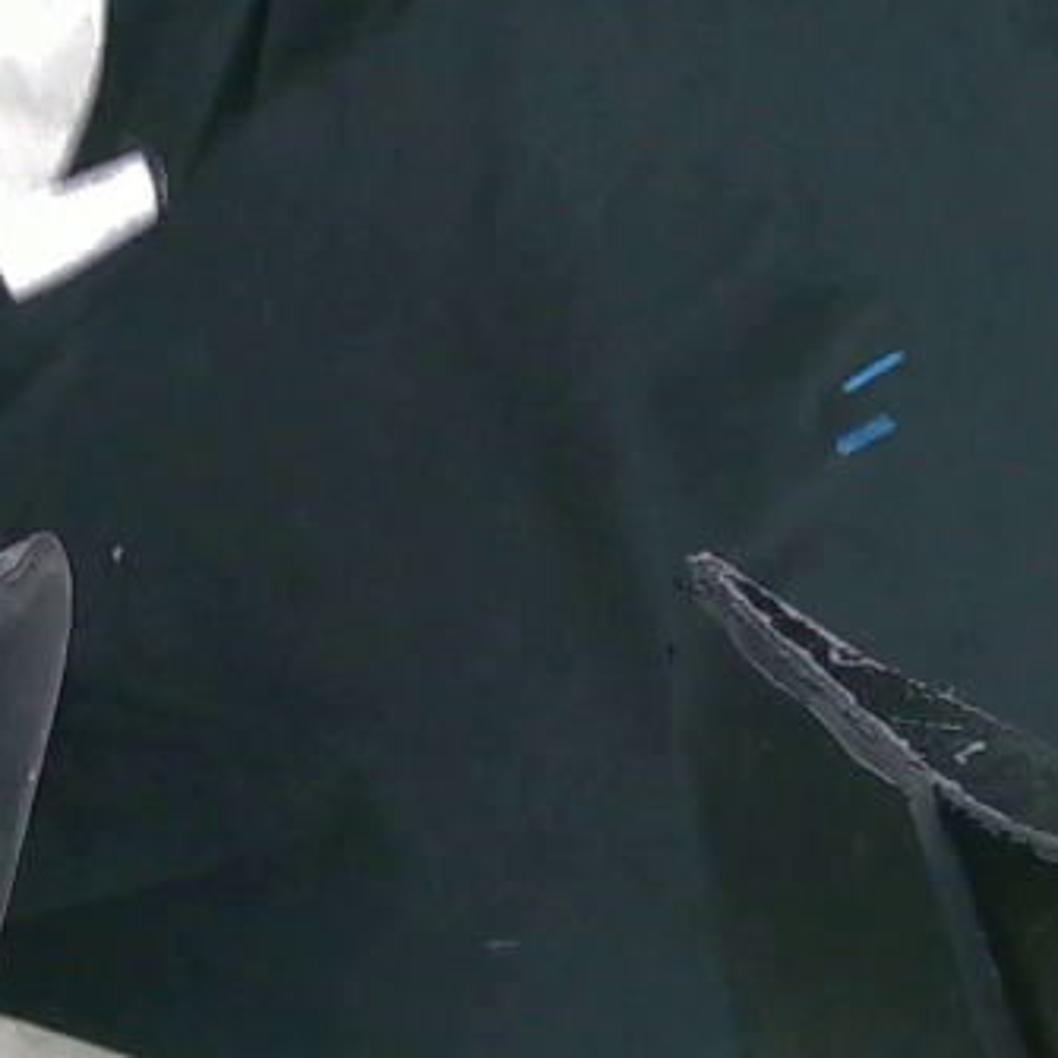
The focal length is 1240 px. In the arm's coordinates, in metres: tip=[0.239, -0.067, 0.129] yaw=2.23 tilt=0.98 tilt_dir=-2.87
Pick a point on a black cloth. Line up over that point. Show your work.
Black cloth: pixel (614, 77)
Going straight down, the gripper lands at: (91, 513)
Error right in the image: about 0.134 m
Error up in the image: about 0.111 m
Image right, in the arm's axes = (cos(yaw), sin(yaw)) = (cos(2.23), sin(2.23)) = (-0.612, 0.790)
Image up, in the arm's axes = (-sin(yaw), cos(yaw)) = (-0.790, -0.612)
Move = error right * image right + error up * image up = 0.134 * (-0.612, 0.790) + 0.111 * (-0.790, -0.612) = (-0.170, 0.038) m
Target = tip + move = (0.239, -0.067) + (-0.170, 0.038) = (0.069, -0.029) m
Distance to move = sqrt((-0.170)^2 + 0.038^2) = 0.174 m
Lined up already (within 0.02 m)? 0.174 >= 0.02, so no
